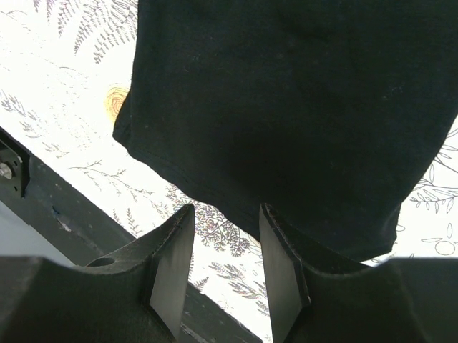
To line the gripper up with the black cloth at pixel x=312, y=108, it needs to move 4.3 cm to the right.
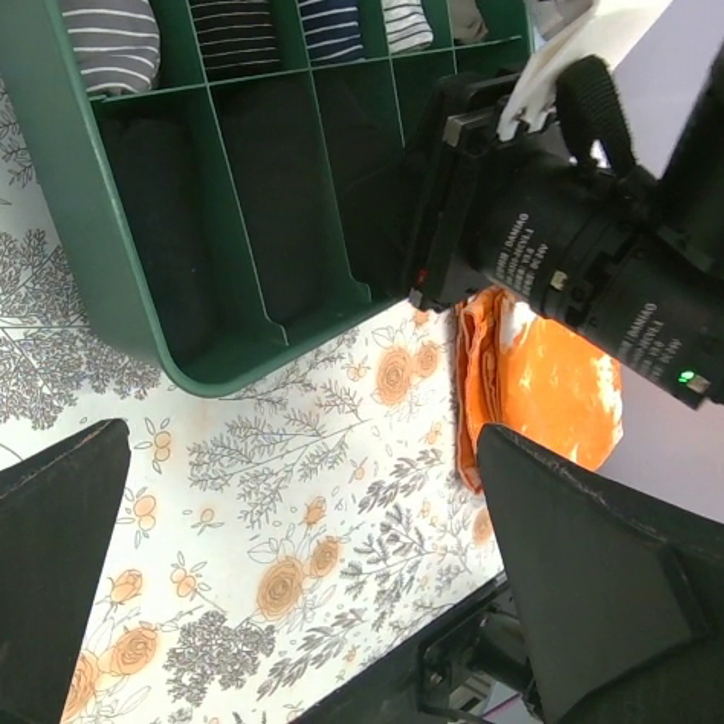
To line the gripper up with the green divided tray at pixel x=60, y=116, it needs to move 8.6 cm to the left.
